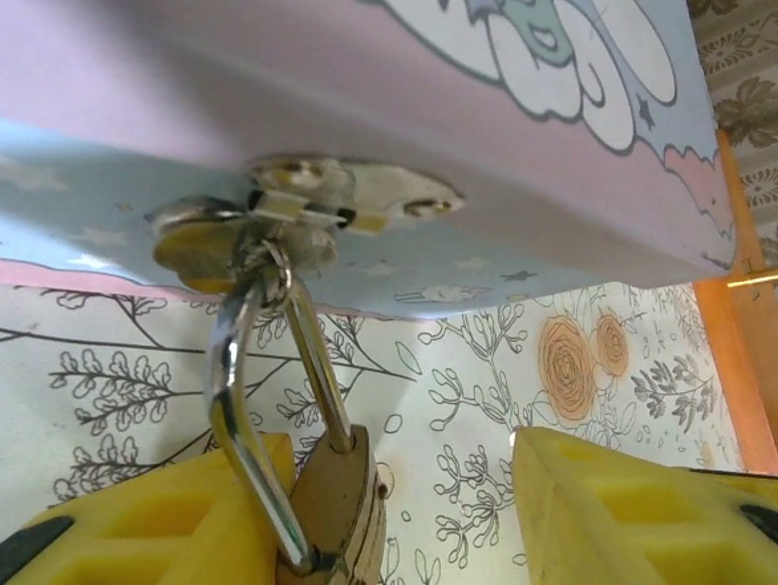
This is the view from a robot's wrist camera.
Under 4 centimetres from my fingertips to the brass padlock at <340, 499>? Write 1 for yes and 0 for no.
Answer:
1
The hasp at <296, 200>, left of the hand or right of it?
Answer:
left
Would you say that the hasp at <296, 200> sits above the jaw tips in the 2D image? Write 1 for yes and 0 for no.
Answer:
1
